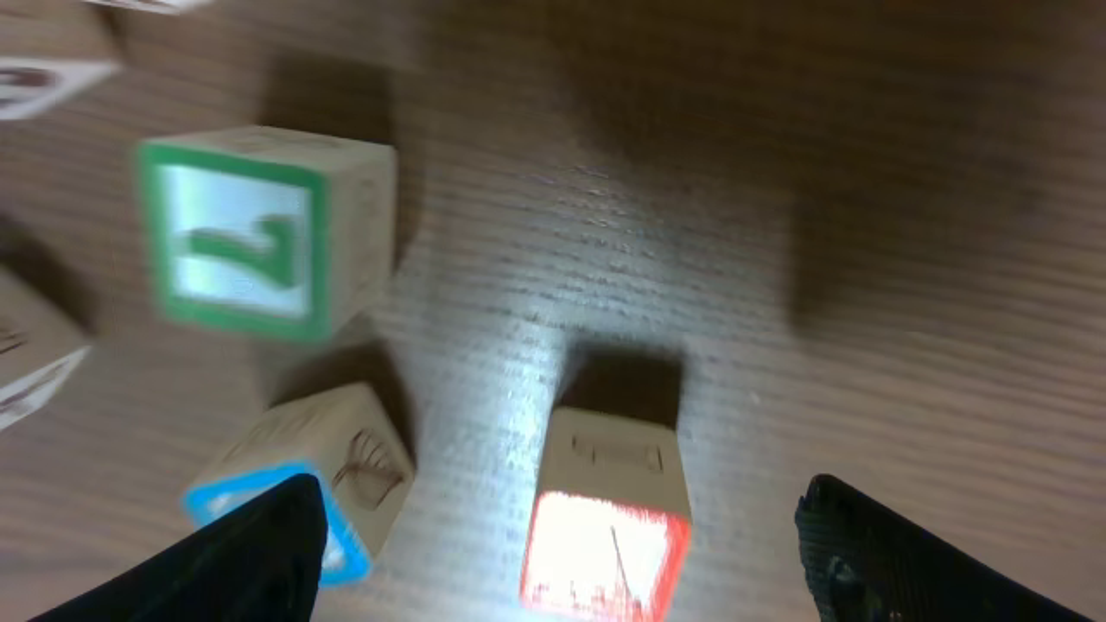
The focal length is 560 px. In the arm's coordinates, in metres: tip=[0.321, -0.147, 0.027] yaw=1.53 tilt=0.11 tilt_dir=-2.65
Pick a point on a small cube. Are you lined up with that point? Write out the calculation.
Small cube: at (59, 57)
Spot straight below the gripper: (555, 467)
Gap right in the image ≈ -0.087 m
Gap up in the image ≈ 0.073 m
Image right, in the arm's axes = (cos(yaw), sin(yaw)) = (cos(1.53), sin(1.53)) = (0.041, 0.999)
Image up, in the arm's axes = (-sin(yaw), cos(yaw)) = (-0.999, 0.041)
Move = gap right * image right + gap up * image up = -0.087 * (0.041, 0.999) + 0.073 * (-0.999, 0.041) = (-0.076, -0.084) m
New position = tip + move = (0.321, -0.147) + (-0.076, -0.084) = (0.245, -0.231) m
Distance to move = sqrt((-0.076)^2 + (-0.084)^2) = 0.113 m
Lined up (within 0.02 m)? 0.113 >= 0.02, so no
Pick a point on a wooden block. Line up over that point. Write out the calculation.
Wooden block: at (329, 437)
Spot straight below the gripper: (555, 467)
Gap right in the image ≈ -0.046 m
Gap up in the image ≈ 0.001 m
Image right, in the arm's axes = (cos(yaw), sin(yaw)) = (cos(1.53), sin(1.53)) = (0.041, 0.999)
Image up, in the arm's axes = (-sin(yaw), cos(yaw)) = (-0.999, 0.041)
Move = gap right * image right + gap up * image up = -0.046 * (0.041, 0.999) + 0.001 * (-0.999, 0.041) = (-0.003, -0.046) m
New position = tip + move = (0.321, -0.147) + (-0.003, -0.046) = (0.318, -0.193) m
Distance to move = sqrt((-0.003)^2 + (-0.046)^2) = 0.046 m
Already lined up (within 0.02 m)? 0.046 >= 0.02, so no
